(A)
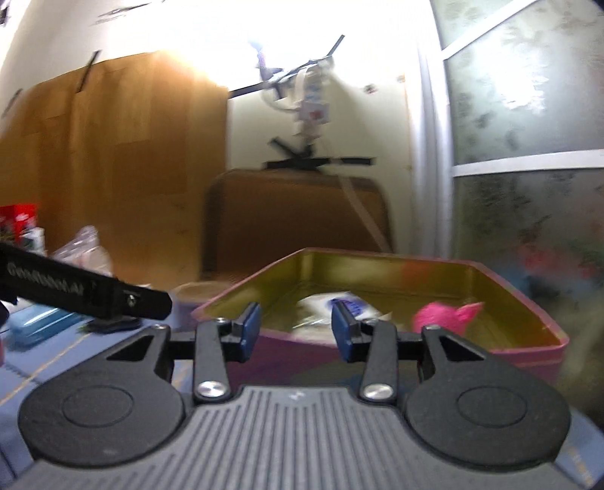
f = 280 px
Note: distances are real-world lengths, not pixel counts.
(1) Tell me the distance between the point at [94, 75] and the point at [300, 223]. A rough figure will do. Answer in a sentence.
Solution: The straight-line distance between the point at [94, 75] and the point at [300, 223] is 0.62 m.
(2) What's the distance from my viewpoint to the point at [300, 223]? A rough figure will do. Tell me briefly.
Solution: The point at [300, 223] sits 0.51 m from the camera.
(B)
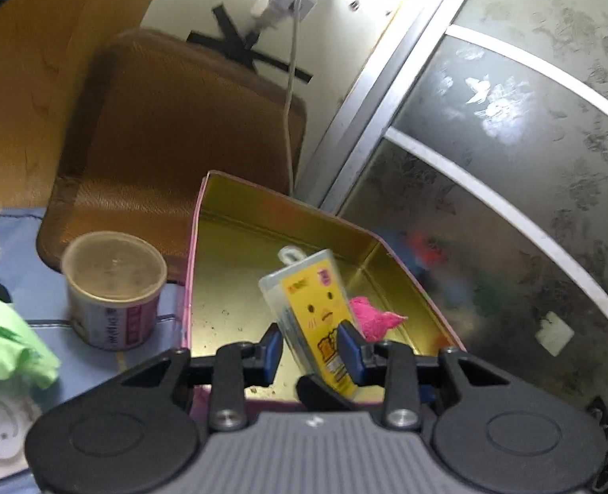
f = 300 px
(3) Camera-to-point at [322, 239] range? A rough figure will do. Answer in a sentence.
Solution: The camera sees the point at [322, 239] at a depth of 0.45 m.
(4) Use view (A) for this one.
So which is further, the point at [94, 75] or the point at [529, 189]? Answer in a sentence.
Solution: Out of the point at [94, 75] and the point at [529, 189], the one further from the camera is the point at [94, 75].
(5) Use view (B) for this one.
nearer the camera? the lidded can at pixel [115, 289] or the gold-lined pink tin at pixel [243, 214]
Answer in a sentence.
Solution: Between the gold-lined pink tin at pixel [243, 214] and the lidded can at pixel [115, 289], the nearer to the camera turns out to be the lidded can.
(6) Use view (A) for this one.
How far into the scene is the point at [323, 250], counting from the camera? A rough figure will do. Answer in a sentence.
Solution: Looking through the camera, the point at [323, 250] is about 0.46 m away.
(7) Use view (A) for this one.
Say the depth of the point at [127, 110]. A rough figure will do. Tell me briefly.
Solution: The scene depth at the point at [127, 110] is 0.49 m.
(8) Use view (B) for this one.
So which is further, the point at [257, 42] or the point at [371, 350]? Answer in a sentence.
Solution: Out of the point at [257, 42] and the point at [371, 350], the one further from the camera is the point at [257, 42].
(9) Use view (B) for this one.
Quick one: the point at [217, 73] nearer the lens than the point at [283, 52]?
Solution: Yep
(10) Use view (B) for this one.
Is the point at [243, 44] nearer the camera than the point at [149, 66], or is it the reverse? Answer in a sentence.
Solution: Between the point at [243, 44] and the point at [149, 66], the one more in the foreground is the point at [149, 66].
